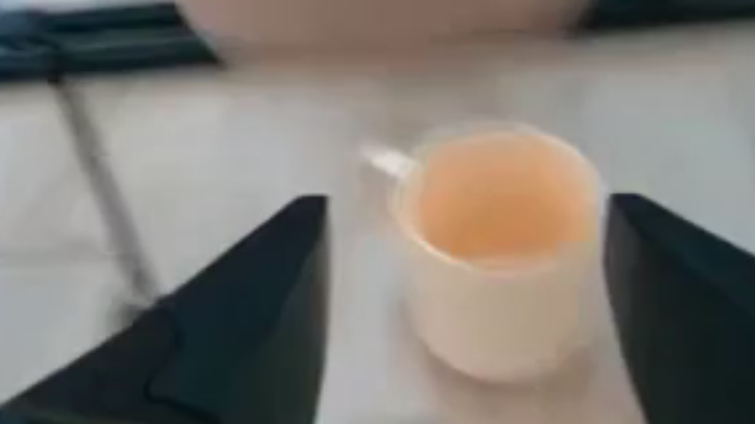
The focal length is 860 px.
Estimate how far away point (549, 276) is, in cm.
33.8
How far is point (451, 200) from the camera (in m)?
0.391
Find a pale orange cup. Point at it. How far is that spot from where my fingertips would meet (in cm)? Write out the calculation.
Where the fingertips would meet: pixel (473, 240), depth ≈ 11.0 cm
Pale orange cup: pixel (502, 189), depth ≈ 39.6 cm
Ahead = object depth - fingertip depth = 39.6 - 11.0 = 28.6 cm
Right of the fingertips ≈ 4.0 cm
Down from the fingertips ≈ 2.6 cm
Total distance = sqrt(ahead^2 + right^2 + down^2) = sqrt(28.6^2 + 4.0^2 + 2.6^2) = 29.0 cm
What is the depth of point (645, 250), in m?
0.092
